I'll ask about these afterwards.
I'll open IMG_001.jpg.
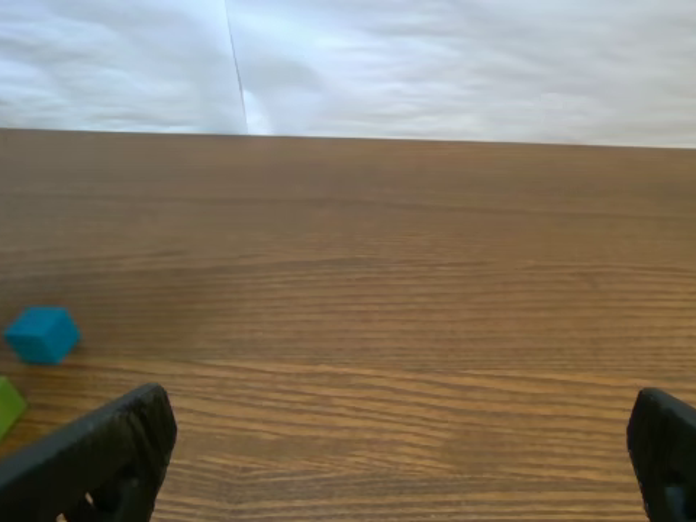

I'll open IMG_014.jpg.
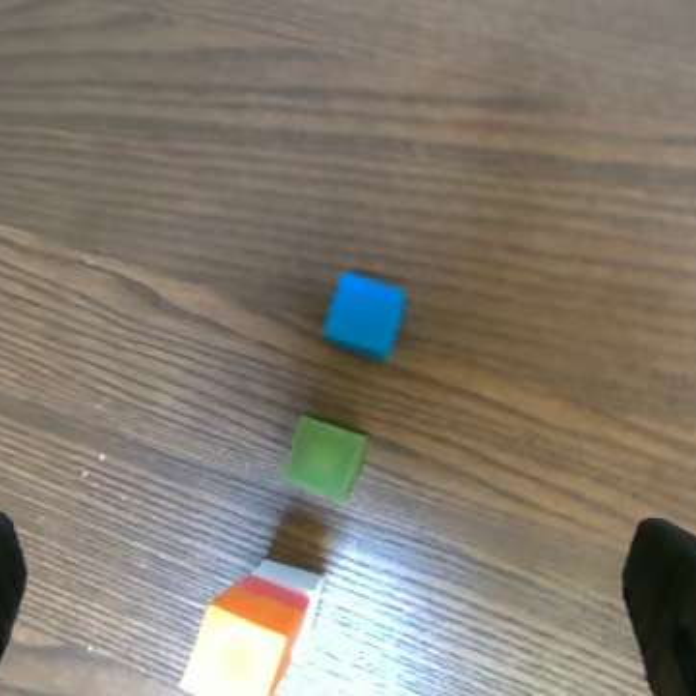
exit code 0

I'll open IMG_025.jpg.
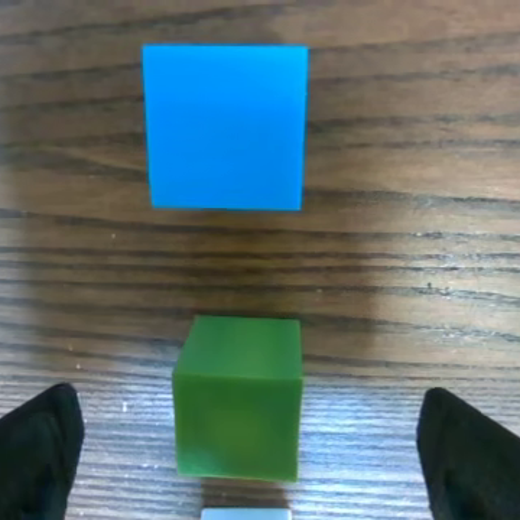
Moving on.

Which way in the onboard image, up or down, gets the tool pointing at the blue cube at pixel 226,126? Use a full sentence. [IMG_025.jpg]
Seen from the hand camera, aiming at the blue cube at pixel 226,126 calls for a shift up.
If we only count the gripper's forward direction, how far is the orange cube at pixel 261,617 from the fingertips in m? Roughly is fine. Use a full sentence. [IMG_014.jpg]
The along-axis distance from the fingertips to the orange cube at pixel 261,617 works out to 0.06 meters.
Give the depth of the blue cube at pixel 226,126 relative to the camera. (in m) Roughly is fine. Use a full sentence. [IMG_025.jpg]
Seen from the camera, the blue cube at pixel 226,126 lies at a depth of 0.08 meters.
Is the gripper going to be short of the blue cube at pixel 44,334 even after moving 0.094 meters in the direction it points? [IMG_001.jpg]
Yes.
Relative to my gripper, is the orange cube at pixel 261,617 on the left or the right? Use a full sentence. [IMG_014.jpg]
With respect to the fingers, the orange cube at pixel 261,617 is located on the left.
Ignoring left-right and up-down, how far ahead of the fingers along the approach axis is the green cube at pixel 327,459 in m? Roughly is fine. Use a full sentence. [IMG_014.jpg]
Ignoring sideways offset, the green cube at pixel 327,459 is ahead of the fingertips along the tool axis by 0.12 meters.
